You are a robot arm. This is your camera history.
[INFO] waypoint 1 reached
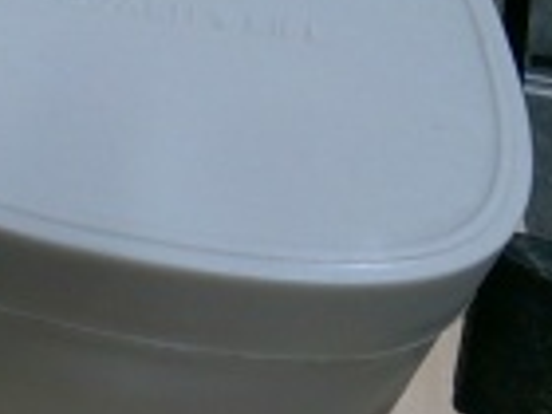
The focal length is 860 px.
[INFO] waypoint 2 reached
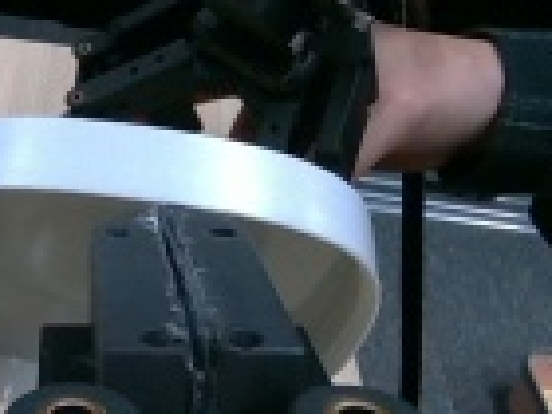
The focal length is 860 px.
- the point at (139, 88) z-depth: 29cm
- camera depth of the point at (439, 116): 34cm
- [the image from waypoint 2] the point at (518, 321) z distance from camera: 138cm
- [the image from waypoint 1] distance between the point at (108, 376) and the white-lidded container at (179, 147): 2cm
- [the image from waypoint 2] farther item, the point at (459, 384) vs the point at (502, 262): the point at (502, 262)
